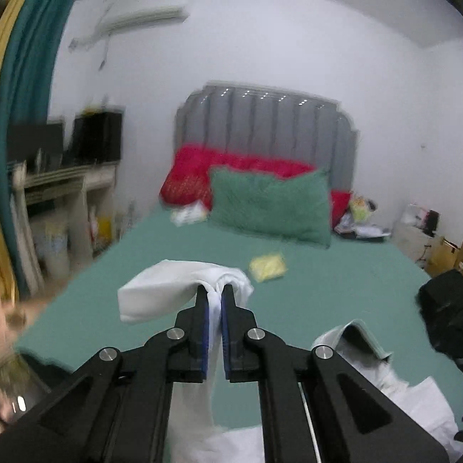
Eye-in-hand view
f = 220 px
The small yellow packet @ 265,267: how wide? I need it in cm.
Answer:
roughly 11.9 centimetres
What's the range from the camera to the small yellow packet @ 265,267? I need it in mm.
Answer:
roughly 689 millimetres
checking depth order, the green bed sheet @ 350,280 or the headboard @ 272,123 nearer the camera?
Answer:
the green bed sheet
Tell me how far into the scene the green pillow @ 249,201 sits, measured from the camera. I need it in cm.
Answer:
roughly 106.9 centimetres
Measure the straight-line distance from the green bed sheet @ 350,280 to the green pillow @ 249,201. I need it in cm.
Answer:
roughly 60.7 centimetres
